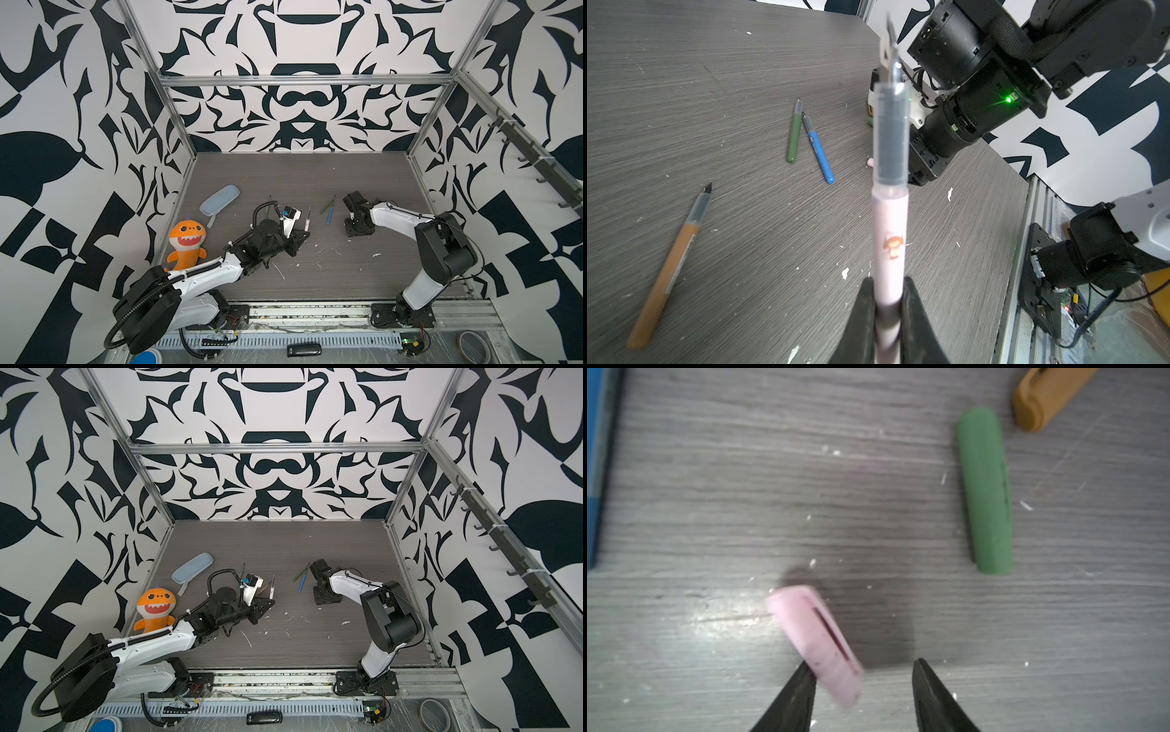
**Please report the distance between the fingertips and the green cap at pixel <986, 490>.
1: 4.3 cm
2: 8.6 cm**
2

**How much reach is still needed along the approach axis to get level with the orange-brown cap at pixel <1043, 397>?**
2.2 cm

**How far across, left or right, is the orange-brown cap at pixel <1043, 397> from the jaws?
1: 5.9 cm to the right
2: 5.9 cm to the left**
1

